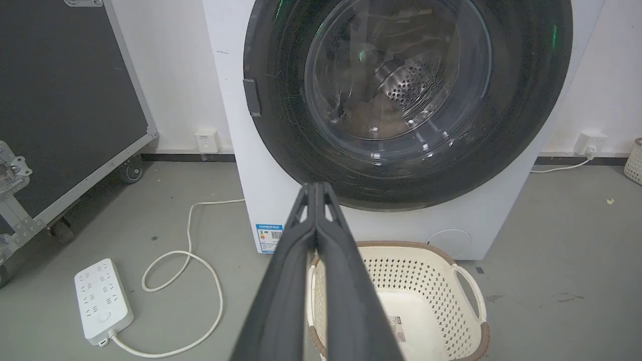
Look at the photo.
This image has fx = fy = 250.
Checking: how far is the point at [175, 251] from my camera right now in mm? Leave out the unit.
741
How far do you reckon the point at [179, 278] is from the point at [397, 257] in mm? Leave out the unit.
590
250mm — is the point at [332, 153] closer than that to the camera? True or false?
false
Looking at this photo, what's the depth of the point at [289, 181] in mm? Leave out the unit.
545
